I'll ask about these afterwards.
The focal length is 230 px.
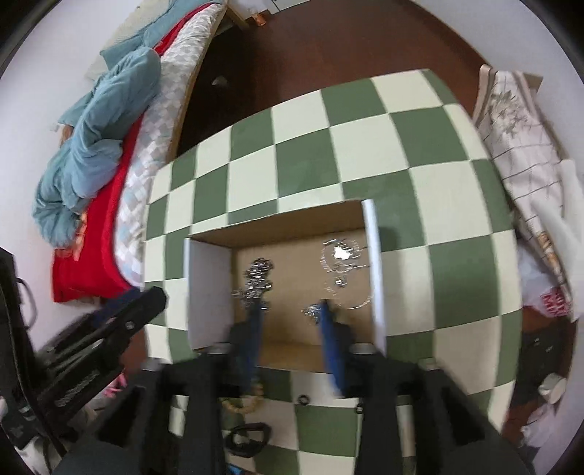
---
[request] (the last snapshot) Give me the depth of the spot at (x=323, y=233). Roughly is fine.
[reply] From where the picture was taken, the spot at (x=323, y=233) is about 22 cm away.
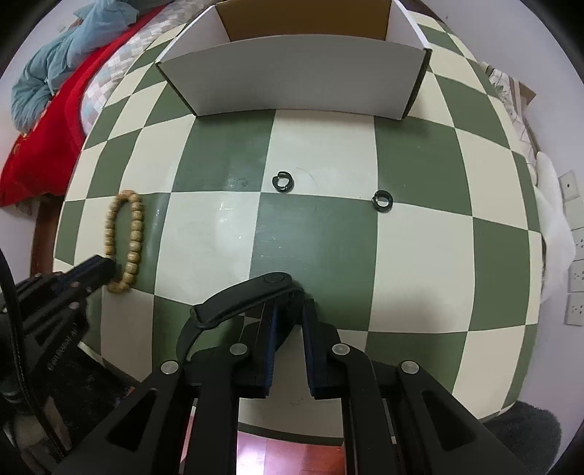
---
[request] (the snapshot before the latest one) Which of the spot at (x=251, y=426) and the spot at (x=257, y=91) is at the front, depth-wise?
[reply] Between the spot at (x=251, y=426) and the spot at (x=257, y=91), the one closer to the camera is the spot at (x=251, y=426).
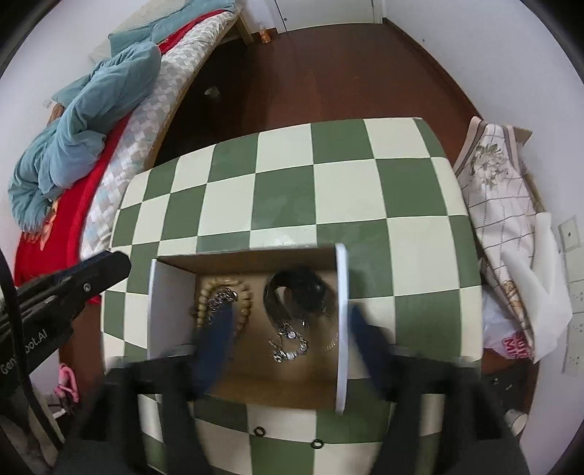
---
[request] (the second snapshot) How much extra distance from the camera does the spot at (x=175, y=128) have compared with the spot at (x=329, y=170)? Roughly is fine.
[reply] How much farther the spot at (x=175, y=128) is than the spot at (x=329, y=170) from the camera: 3 cm.
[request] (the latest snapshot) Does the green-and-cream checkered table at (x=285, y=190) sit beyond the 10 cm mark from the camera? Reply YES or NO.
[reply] YES.
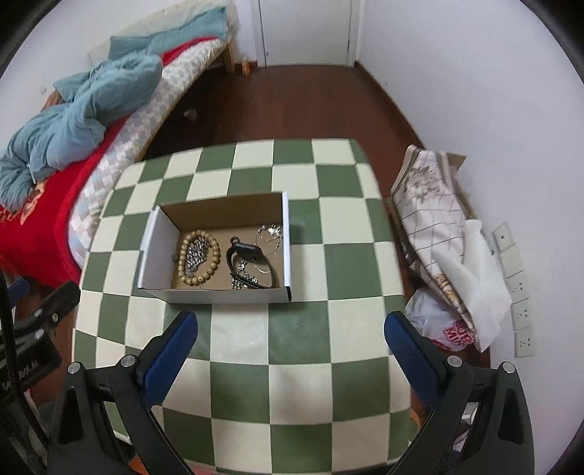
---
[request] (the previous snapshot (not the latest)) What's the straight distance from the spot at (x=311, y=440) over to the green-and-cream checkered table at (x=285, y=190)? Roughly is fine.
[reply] The 3D distance between the spot at (x=311, y=440) and the green-and-cream checkered table at (x=285, y=190) comes to 29 cm.
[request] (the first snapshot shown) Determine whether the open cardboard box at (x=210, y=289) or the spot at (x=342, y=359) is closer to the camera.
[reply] Comparing how far the open cardboard box at (x=210, y=289) and the spot at (x=342, y=359) are from the camera, the nearer is the spot at (x=342, y=359).
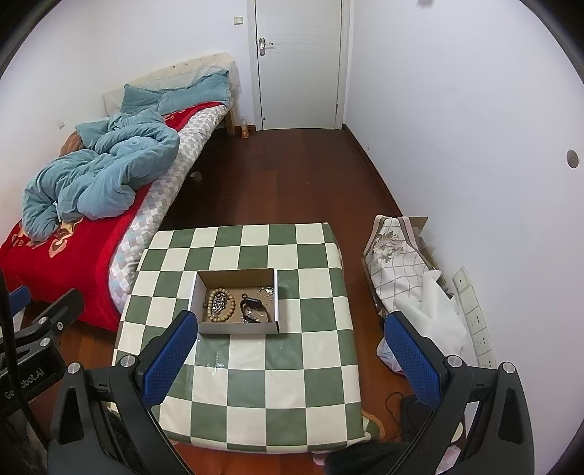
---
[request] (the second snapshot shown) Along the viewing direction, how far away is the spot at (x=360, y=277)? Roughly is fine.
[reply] The z-distance from the camera to the spot at (x=360, y=277) is 13 cm.
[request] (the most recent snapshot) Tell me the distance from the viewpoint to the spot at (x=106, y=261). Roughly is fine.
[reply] The depth of the spot at (x=106, y=261) is 51 cm.
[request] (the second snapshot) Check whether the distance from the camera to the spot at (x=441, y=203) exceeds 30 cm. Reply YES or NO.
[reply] NO.
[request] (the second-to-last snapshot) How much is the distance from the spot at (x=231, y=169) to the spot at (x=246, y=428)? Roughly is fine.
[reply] Going straight from the spot at (x=231, y=169) to the spot at (x=246, y=428) covers 41 cm.
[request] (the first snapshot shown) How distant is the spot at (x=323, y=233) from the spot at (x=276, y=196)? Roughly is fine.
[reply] The spot at (x=276, y=196) and the spot at (x=323, y=233) are 8 cm apart.
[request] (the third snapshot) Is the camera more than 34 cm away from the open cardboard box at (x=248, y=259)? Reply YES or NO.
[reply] NO.
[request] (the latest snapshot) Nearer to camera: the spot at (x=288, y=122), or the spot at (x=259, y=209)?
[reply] Out of the spot at (x=288, y=122) and the spot at (x=259, y=209), closest to the camera is the spot at (x=259, y=209).
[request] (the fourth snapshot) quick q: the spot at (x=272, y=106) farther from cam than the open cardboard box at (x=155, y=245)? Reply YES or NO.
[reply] YES.
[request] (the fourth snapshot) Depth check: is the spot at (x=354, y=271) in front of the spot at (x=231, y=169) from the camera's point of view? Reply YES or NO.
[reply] YES.
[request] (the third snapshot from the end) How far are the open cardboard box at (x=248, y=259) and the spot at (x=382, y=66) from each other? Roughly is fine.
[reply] A straight line from the open cardboard box at (x=248, y=259) to the spot at (x=382, y=66) would be 137 cm long.
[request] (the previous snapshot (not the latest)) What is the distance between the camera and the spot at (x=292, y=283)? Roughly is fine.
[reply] The camera is separated from the spot at (x=292, y=283) by 29 cm.
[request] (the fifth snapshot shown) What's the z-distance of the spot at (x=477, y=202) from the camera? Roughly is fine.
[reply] The spot at (x=477, y=202) lies at roughly 60 cm from the camera.
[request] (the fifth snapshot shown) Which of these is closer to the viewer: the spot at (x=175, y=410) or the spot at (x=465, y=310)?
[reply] Between the spot at (x=175, y=410) and the spot at (x=465, y=310), the one closer to the camera is the spot at (x=175, y=410).
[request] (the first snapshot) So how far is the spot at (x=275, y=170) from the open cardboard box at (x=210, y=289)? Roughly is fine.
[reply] The vector from the spot at (x=275, y=170) to the open cardboard box at (x=210, y=289) has a length of 16 cm.
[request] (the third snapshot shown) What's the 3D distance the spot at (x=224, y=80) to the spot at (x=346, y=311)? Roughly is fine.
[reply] The spot at (x=346, y=311) lies at a distance from the spot at (x=224, y=80) of about 165 cm.
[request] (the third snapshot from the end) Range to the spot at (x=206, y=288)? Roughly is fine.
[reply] The range from the camera to the spot at (x=206, y=288) is 25 cm.
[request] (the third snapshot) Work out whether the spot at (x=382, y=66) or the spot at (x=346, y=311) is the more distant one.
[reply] Comparing the spot at (x=346, y=311) and the spot at (x=382, y=66), the more distant object is the spot at (x=382, y=66).
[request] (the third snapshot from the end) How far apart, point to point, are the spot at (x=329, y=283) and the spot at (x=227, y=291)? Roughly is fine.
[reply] The distance from the spot at (x=329, y=283) to the spot at (x=227, y=291) is 11 cm.
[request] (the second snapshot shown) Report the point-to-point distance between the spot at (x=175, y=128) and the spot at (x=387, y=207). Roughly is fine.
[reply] As the crow flies, the spot at (x=175, y=128) to the spot at (x=387, y=207) is 19 cm.
